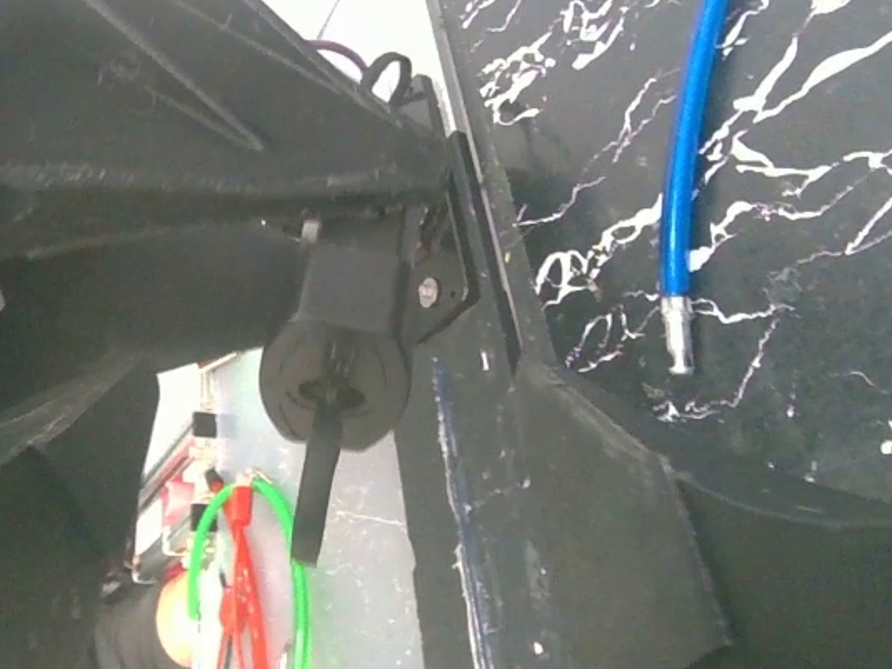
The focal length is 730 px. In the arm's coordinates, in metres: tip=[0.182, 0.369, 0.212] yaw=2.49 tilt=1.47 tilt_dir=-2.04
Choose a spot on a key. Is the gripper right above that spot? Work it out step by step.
Key: at (334, 377)
Spot straight below the gripper: (850, 461)
Gap right in the picture ≈ 0.015 m (as if seen from straight overhead; perspective puts the point's pixel left of the landing spot)
Gap up in the picture ≈ -0.008 m (as if seen from straight overhead; perspective puts the point's pixel above the landing spot)
Picture right, in the arm's axes = (cos(yaw), sin(yaw)) = (cos(2.49), sin(2.49)) = (-0.795, 0.606)
Picture up, in the arm's axes = (-sin(yaw), cos(yaw)) = (-0.606, -0.795)
Move = gap right * picture right + gap up * picture up = 0.015 * (-0.795, 0.606) + (-0.008) * (-0.606, -0.795) = (-0.007, 0.015) m
New position = tip + move = (0.182, 0.369) + (-0.007, 0.015) = (0.175, 0.384) m
Distance to move = sqrt((-0.007)^2 + 0.015^2) = 0.017 m
Lined up (within 0.02 m)? 0.017 < 0.02, so yes
